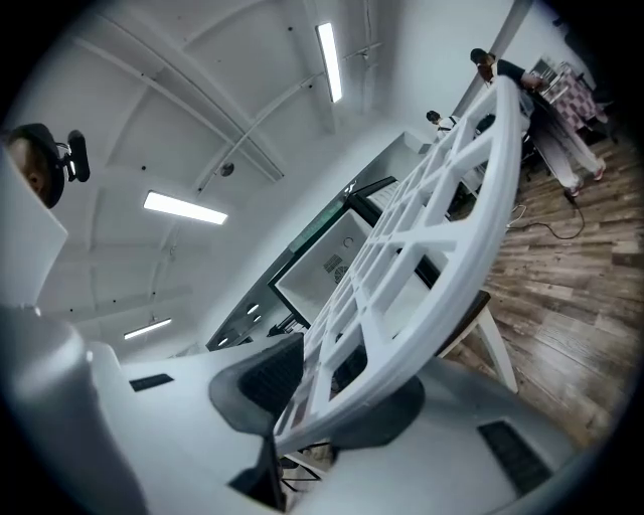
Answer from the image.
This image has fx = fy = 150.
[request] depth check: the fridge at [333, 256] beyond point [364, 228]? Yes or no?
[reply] yes
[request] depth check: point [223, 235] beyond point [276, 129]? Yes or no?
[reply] yes
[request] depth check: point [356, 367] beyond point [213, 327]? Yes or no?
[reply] no
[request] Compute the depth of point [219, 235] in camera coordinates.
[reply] 2.68 metres
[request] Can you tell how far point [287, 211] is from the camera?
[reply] 2.71 metres
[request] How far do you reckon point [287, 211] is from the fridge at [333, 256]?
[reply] 2.28 metres
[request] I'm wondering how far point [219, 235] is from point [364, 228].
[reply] 3.08 metres
